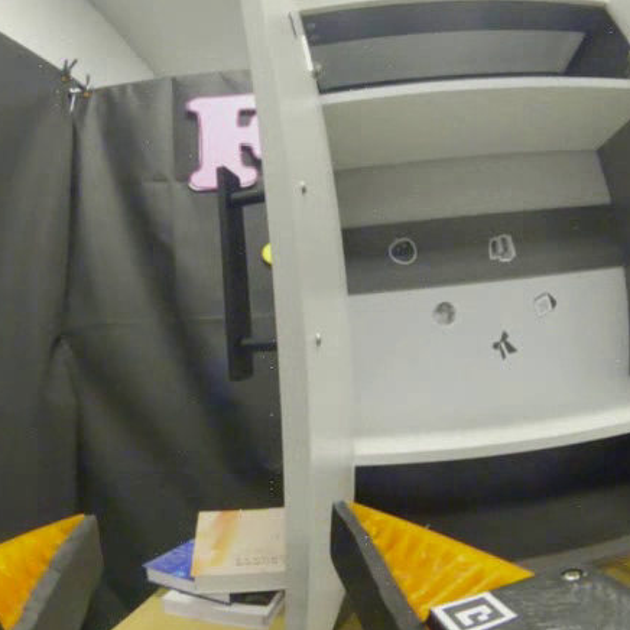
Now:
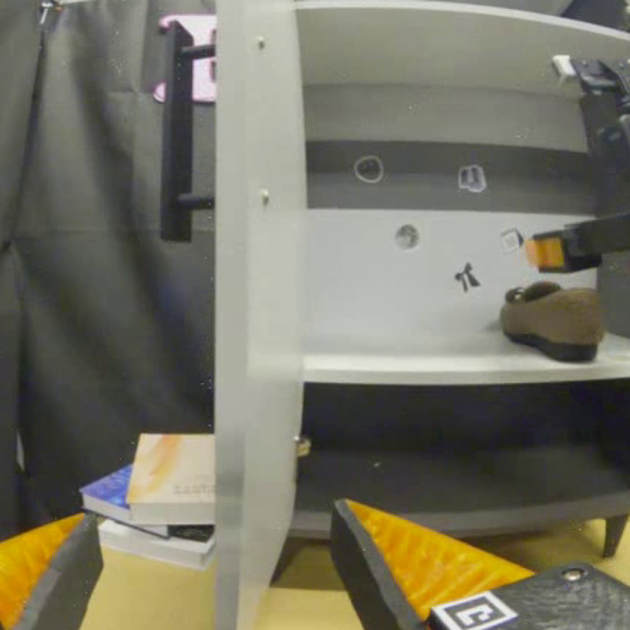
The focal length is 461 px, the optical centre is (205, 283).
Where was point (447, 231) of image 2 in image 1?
[482, 303]
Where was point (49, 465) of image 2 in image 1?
[111, 545]
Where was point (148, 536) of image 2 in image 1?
[210, 603]
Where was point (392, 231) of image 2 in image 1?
[430, 310]
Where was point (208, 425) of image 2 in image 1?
[269, 504]
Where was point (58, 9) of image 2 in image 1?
[86, 95]
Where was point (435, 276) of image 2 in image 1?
[474, 348]
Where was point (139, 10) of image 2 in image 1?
[165, 94]
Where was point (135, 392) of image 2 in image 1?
[189, 473]
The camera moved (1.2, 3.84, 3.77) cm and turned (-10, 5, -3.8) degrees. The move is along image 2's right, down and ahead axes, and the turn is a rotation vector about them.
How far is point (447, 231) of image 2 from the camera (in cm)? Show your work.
Match in image 1: (482, 303)
Lens distortion: too large to triangulate
Depth by eye ~ 67.2 cm
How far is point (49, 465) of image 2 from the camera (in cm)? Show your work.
Match in image 1: (111, 545)
Lens distortion: too large to triangulate
Depth by eye ~ 115.0 cm
